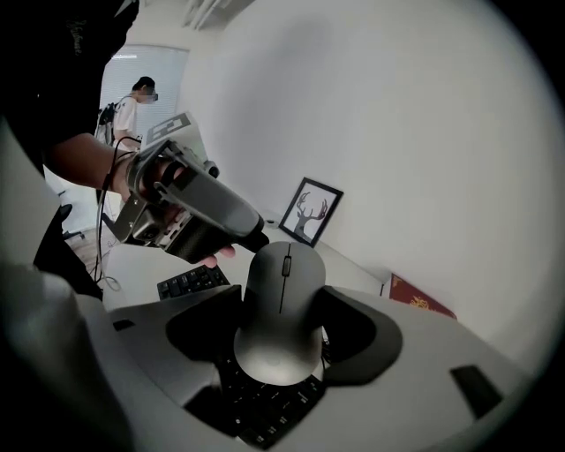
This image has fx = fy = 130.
<question>Range to the point at (x=266, y=225), in millimeters?</question>
<answer>About 481 mm.</answer>
<question>What is the distance between the camera and the point at (x=359, y=166), in millimeters?</question>
<answer>About 325 mm.</answer>
<question>I need the depth offset of the point at (x=259, y=170) relative to the point at (x=216, y=192), please. I need it in millimeters.</question>
<answer>About 522 mm.</answer>
<question>So is the point at (x=207, y=134) further from the camera than 1900 mm, would you say? (Y/N)</question>
<answer>N.</answer>
<question>Of the point at (x=283, y=322) and the point at (x=298, y=218), which sits deeper in the scene?</question>
<answer>The point at (x=298, y=218).</answer>
